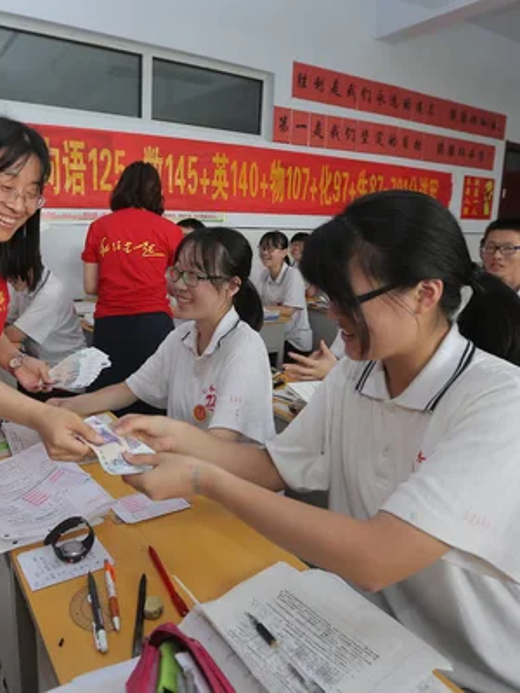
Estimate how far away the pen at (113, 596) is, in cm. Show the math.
Opposite edges: (108, 560), (116, 631)
Actual size parallel to the image plane ~ 11.4 cm
Apparent size = sqrt((116 - 108)**2 + (631 - 560)**2) = 71 px
Focal length ~ 540 px
Distance = focal length * actual size / apparent size = 540 * 11.4 / 71 = 86.7 cm
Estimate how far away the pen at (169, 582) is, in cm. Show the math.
Opposite edges: (147, 547), (186, 615)
Actual size parallel to the image plane ~ 12.8 cm
Apparent size = sqrt((186 - 147)**2 + (615 - 547)**2) = 78 px
Distance = focal length * actual size / apparent size = 540 * 12.8 / 78 = 88.6 cm
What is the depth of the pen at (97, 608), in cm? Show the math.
Opposite edges: (91, 572), (102, 654)
Actual size parallel to the image plane ~ 12.0 cm
Apparent size = sqrt((102 - 91)**2 + (654 - 572)**2) = 83 px
Distance = focal length * actual size / apparent size = 540 * 12.0 / 83 = 78.1 cm
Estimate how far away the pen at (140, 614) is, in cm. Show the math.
Opposite edges: (145, 573), (136, 656)
Actual size parallel to the image plane ~ 12.5 cm
Apparent size = sqrt((145 - 136)**2 + (656 - 573)**2) = 83 px
Distance = focal length * actual size / apparent size = 540 * 12.5 / 83 = 81.3 cm
